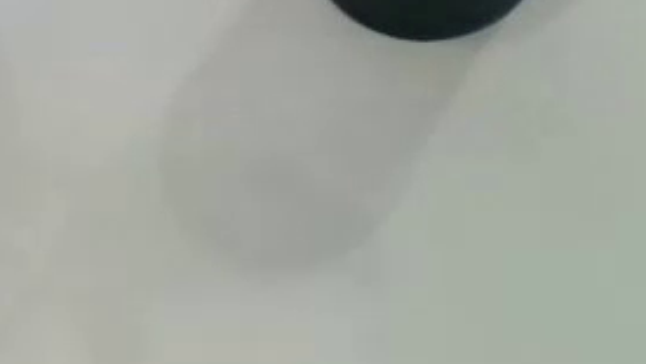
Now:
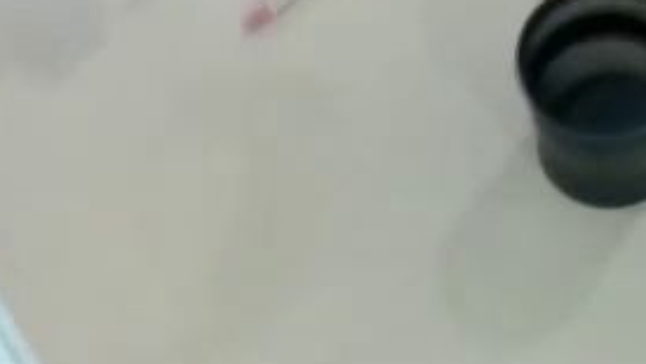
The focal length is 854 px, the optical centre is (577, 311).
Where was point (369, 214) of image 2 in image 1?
[58, 88]
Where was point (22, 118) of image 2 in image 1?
out of view
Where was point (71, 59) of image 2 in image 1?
out of view
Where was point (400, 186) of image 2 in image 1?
[103, 38]
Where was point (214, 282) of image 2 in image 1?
out of view
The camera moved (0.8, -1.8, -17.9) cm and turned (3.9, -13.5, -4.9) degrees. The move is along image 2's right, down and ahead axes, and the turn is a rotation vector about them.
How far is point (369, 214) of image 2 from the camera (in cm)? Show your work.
In image 1: (58, 88)
Lens distortion: too large to triangulate
Depth ≈ 47.1 cm
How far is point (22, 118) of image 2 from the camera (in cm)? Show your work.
In image 1: out of view, so can't triangulate
Depth ≈ 50.6 cm
